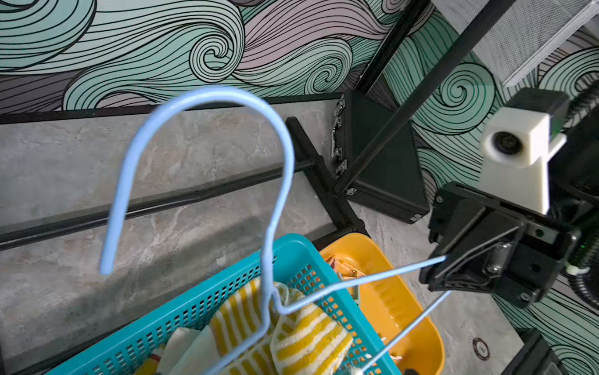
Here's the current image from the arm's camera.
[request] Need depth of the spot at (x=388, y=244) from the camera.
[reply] I'd estimate 25.3 in.
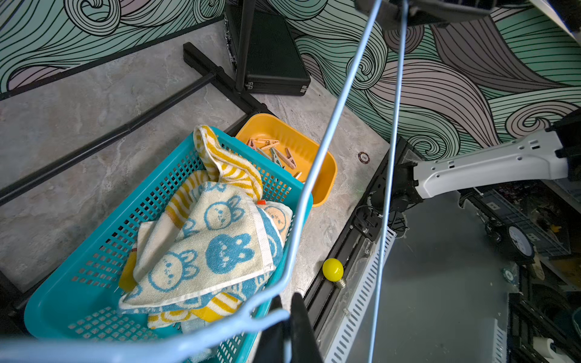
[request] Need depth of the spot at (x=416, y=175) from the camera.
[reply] I'd estimate 17.5 in.
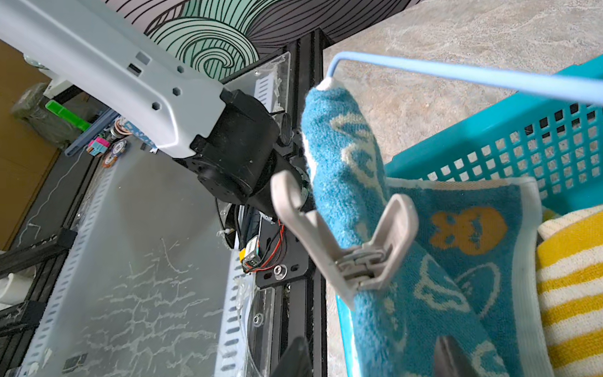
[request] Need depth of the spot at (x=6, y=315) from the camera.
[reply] I'd estimate 25.2 in.
